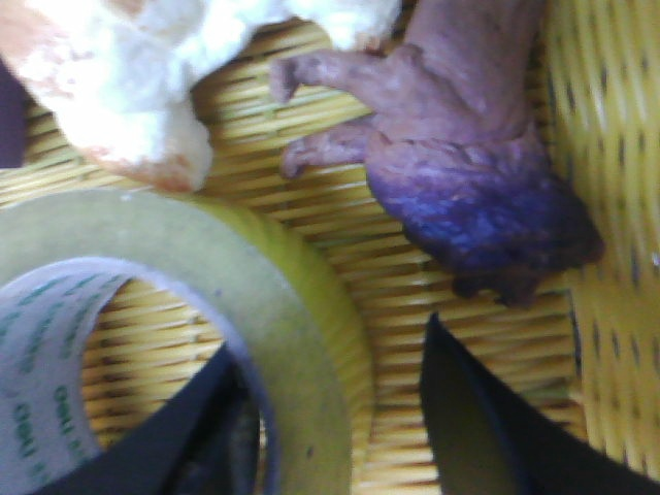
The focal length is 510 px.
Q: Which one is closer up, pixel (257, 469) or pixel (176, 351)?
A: Pixel (257, 469)
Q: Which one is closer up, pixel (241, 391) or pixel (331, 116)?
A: Pixel (241, 391)
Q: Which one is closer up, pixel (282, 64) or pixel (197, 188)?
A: Pixel (282, 64)
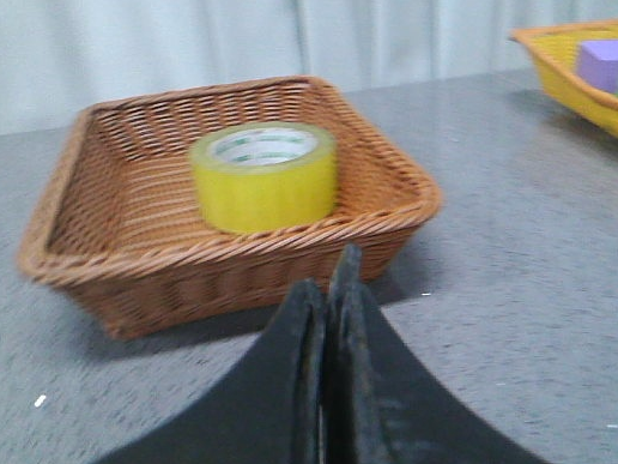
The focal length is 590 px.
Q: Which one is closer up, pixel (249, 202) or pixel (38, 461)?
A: Pixel (38, 461)
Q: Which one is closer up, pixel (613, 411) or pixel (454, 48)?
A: Pixel (613, 411)
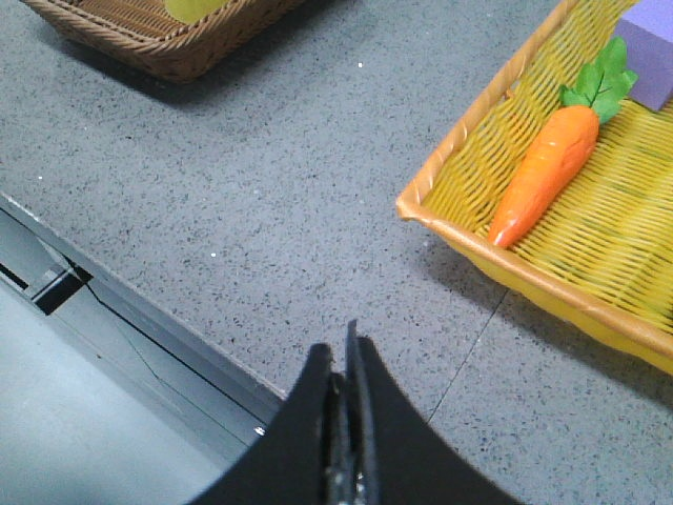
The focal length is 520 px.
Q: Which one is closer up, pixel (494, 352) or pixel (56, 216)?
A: Pixel (494, 352)
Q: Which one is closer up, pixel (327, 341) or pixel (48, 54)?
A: Pixel (327, 341)
